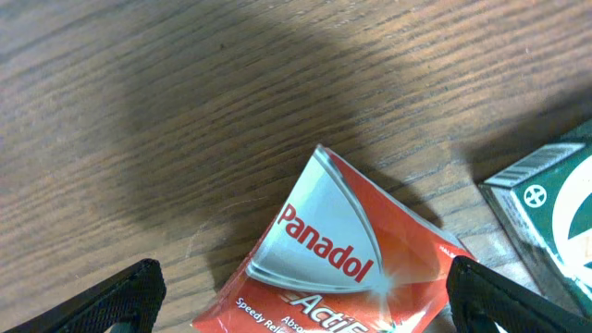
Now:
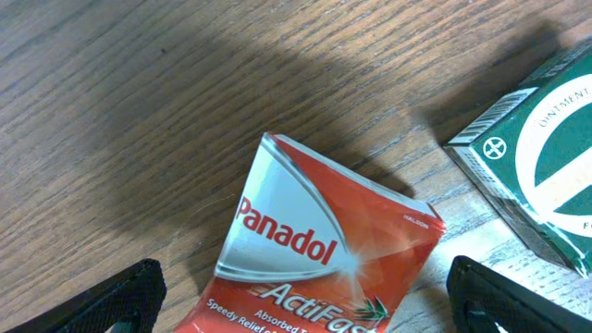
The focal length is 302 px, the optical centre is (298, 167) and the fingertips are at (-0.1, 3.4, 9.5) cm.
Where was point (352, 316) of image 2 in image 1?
out of view
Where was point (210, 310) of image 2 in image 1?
[238, 309]
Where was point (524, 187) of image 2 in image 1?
[557, 238]
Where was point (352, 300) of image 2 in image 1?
[379, 320]
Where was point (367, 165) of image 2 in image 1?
[402, 190]
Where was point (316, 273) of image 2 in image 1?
[348, 289]
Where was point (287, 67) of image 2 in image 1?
[341, 82]
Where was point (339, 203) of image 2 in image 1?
[381, 226]
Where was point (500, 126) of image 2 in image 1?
[544, 176]
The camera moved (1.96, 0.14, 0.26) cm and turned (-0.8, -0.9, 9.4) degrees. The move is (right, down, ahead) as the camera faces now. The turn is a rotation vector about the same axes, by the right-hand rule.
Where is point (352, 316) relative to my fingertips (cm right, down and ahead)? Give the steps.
Same point in image 1: out of view, so can't triangulate
Depth by eye ≈ 10.4 cm
Right of the camera = (x - centre x) · depth / focal length = (352 - 298) · 10.4 / 302 = 1.9 cm
Down from the camera = (y - centre y) · depth / focal length = (316 - 167) · 10.4 / 302 = 5.1 cm
From the fingertips = (right, down, depth) - fingertips = (1.9, 5.1, 10.4) - (-0.1, 3.4, 9.5) = (2.0, 1.7, 0.9) cm
Would the fingertips close on that exact spot? no
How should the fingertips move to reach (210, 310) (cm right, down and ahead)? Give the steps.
Same point in image 1: (238, 309)
Lens distortion: small
With the camera's turn undone = (238, 309) rotated by (0.8, 0.9, -9.4) degrees = (267, 311)
Disparity in x = 267 - 210 = 57 px
Pixels from centre = 267 - 298 = -31 px
Depth = (focal length · move right - pixels from centre · move ahead) / disparity = (302 · 1.96 - (-31) · 0.26) / 57 = (591.92 - (-8.06)) / 57 = 599.98 / 57 = 10.5 cm
Right of the camera = (x - centre x) · depth / focal length = (210 - 298) · 10.5 / 302 = -3.1 cm
Down from the camera = (y - centre y) · depth / focal length = (310 - 167) · 10.5 / 302 = 5.0 cm
From the fingertips = (right, down, depth) - fingertips = (-3.1, 5.0, 10.5) - (-0.1, 3.4, 9.5) = (-3.0, 1.6, 1.0) cm
Would the fingertips close on that exact spot? no
